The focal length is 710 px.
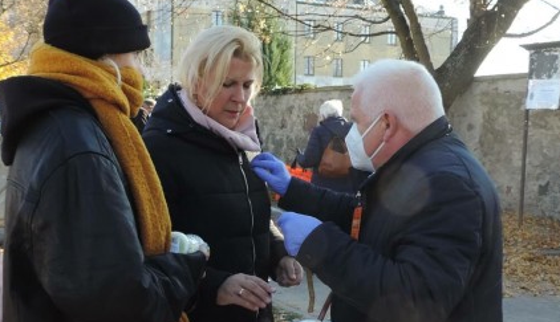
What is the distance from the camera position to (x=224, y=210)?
221 cm

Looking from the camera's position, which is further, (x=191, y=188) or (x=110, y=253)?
(x=191, y=188)

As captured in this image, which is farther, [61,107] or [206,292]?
[206,292]

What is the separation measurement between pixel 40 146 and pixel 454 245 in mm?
996

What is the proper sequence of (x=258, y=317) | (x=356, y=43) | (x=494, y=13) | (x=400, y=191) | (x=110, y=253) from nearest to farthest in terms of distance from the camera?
1. (x=110, y=253)
2. (x=400, y=191)
3. (x=258, y=317)
4. (x=494, y=13)
5. (x=356, y=43)

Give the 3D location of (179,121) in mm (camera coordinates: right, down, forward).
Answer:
(-312, -123, 2213)

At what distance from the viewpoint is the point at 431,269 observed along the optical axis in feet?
5.56

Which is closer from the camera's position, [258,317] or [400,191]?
[400,191]

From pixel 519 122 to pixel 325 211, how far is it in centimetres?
828

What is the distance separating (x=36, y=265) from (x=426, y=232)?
0.91m

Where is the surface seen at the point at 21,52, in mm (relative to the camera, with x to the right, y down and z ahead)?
(-8202, -3451, 22661)

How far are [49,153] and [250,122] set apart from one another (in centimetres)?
95

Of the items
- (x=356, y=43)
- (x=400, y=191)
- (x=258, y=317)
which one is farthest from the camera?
(x=356, y=43)

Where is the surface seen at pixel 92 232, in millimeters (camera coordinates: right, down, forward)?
(-395, 151, 1490)

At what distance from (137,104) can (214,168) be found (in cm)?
42

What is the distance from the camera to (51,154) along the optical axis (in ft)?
5.10

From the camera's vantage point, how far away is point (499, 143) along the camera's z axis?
10.4m

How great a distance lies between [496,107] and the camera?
10418mm

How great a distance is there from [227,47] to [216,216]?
1.76 feet

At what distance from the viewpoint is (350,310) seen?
6.46ft

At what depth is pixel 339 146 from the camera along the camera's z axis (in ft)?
21.8

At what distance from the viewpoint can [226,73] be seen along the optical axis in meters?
2.25

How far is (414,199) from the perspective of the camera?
1.79 metres
